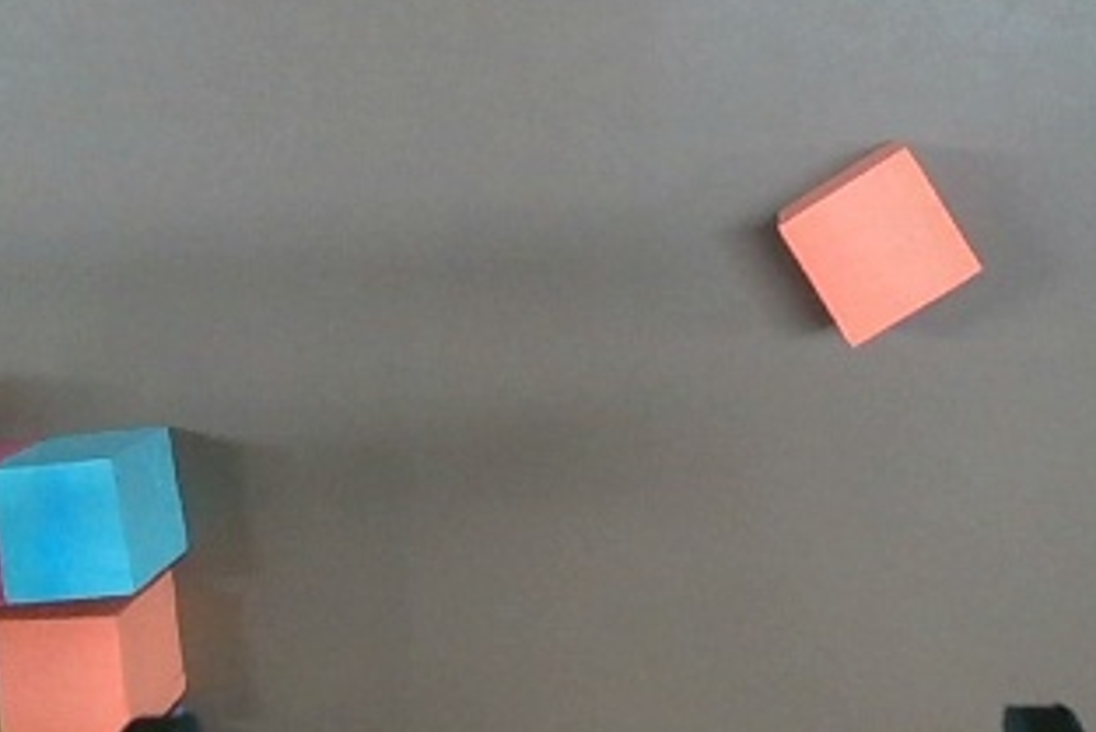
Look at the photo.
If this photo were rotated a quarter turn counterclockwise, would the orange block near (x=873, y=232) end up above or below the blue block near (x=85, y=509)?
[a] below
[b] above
[b] above
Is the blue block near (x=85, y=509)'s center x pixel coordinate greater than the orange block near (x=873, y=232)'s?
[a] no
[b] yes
[a] no
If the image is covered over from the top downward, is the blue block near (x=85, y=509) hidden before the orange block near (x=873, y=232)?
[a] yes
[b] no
[b] no
